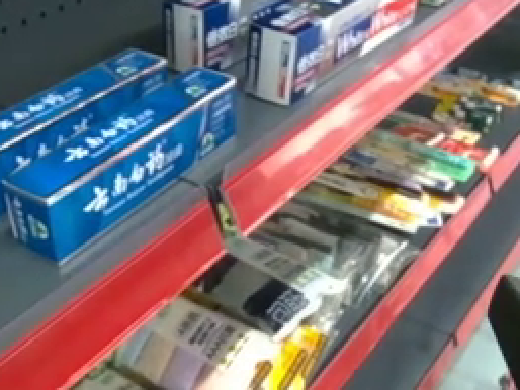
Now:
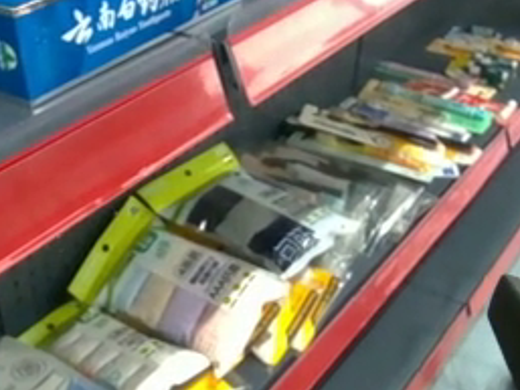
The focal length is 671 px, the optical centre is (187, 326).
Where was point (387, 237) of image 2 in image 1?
[373, 289]
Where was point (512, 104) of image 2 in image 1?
[495, 150]
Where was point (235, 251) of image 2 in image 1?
[231, 312]
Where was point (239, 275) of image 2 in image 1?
[234, 337]
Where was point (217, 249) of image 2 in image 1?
[214, 309]
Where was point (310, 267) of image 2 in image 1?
[300, 327]
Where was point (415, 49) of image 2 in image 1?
hidden
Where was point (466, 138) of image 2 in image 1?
[449, 186]
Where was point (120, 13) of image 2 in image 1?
[131, 178]
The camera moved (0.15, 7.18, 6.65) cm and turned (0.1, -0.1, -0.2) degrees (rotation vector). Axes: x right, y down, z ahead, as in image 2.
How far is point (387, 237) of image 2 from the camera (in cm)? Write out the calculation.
Match in image 1: (373, 289)
Lens distortion: small
Without the rotation = (373, 289) rotated by (-0.1, 0.1, 0.2) degrees = (374, 291)
Shift in y = 291 - 237 = 54 px
Pixels from centre = 291 - 326 = -35 px
Depth = (focal length × move down - pixels from centre × move ahead) / shift = (671 × 7.18 - (-35) × 6.65) / 54 = (4817.78 - (-232.75)) / 54 = 5050.53 / 54 = 93.5 cm
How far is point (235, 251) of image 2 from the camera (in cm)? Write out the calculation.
Match in image 1: (231, 312)
Lens distortion: small
Without the rotation = (231, 312) rotated by (-0.1, 0.1, 0.2) degrees = (232, 313)
Shift in y = 313 - 251 = 62 px
Pixels from centre = 313 - 326 = -13 px
Depth = (focal length × move down - pixels from centre × move ahead) / shift = (671 × 7.18 - (-13) × 6.65) / 62 = (4817.78 - (-86.45)) / 62 = 4904.23 / 62 = 79.1 cm
